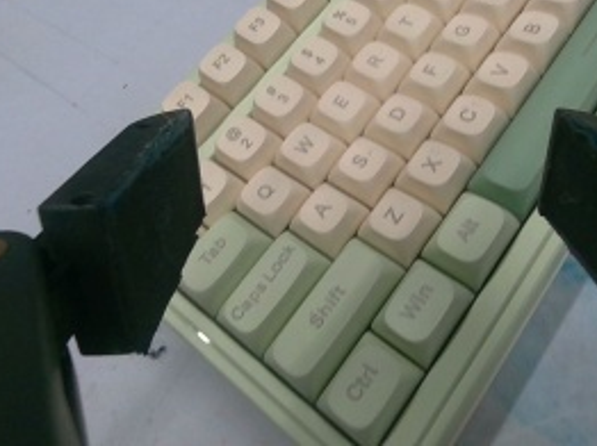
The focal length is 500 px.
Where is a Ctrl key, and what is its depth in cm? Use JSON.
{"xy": [374, 383], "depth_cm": 11.7}
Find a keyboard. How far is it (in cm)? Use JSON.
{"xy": [465, 17], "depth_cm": 16.4}
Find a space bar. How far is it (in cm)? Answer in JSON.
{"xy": [582, 71], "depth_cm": 14.4}
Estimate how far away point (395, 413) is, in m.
0.117
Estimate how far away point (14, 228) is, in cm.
21.3
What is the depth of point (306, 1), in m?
0.181
